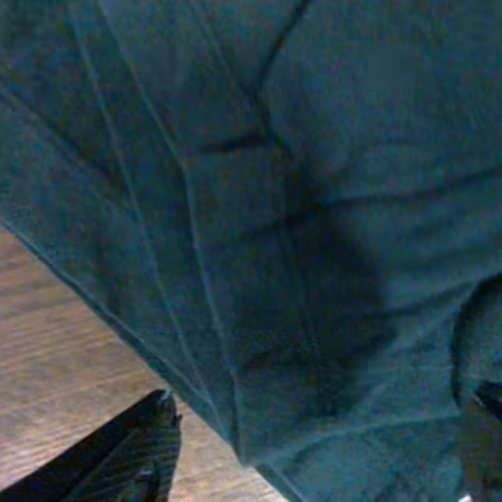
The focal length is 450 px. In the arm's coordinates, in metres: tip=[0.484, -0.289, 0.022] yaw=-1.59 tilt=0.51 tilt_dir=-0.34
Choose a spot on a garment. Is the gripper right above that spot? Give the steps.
Garment: at (437, 209)
Going straight down, the gripper lands at: (298, 377)
Offset right in the picture ≈ 0.043 m
Offset up in the picture ≈ 0.050 m
Picture right, in the arm's axes = (cos(yaw), sin(yaw)) = (cos(-1.59), sin(-1.59)) = (-0.019, -1.000)
Picture up, in the arm's axes = (-sin(yaw), cos(yaw)) = (1.000, -0.019)
Move = offset right × picture right + offset up × picture up = 0.043 × (-0.019, -1.000) + 0.050 × (1.000, -0.019) = (0.049, -0.044) m
New position = tip + move = (0.484, -0.289) + (0.049, -0.044) = (0.533, -0.333) m
Length of the move = √(0.049² + (-0.044)²) = 0.066 m
Lined up (within 0.02 m)? 0.066 ≥ 0.02, so no
